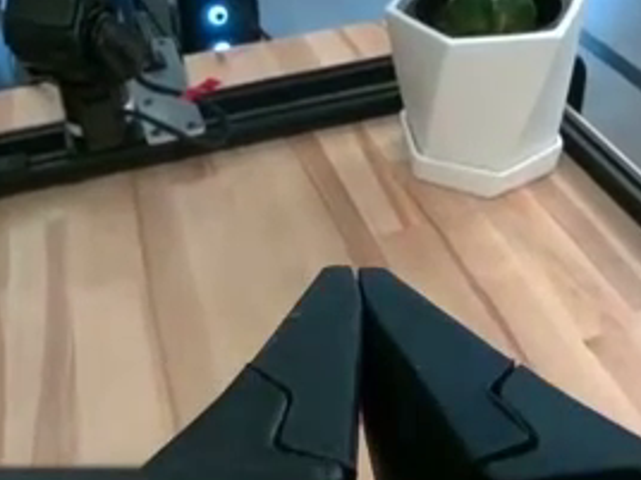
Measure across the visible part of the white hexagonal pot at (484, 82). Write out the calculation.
Physical span ≈ 12.1 cm
Edge pixels: (398, 76), (565, 88)
Span in pixels = √((565 − 398)² + (88 − 76)²) = 167 px
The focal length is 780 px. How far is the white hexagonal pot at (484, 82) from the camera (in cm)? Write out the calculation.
Depth = focal length × physical span ÷ span in pixels = 780 × 12.1 ÷ 167 = 56.5 cm
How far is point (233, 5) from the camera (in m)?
2.251
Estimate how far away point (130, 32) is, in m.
0.612
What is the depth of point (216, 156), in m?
0.671
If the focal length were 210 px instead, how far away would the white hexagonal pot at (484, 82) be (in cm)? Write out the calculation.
Depth = focal length × physical span ÷ span in pixels = 210 × 12.1 ÷ 167 = 15.2 cm
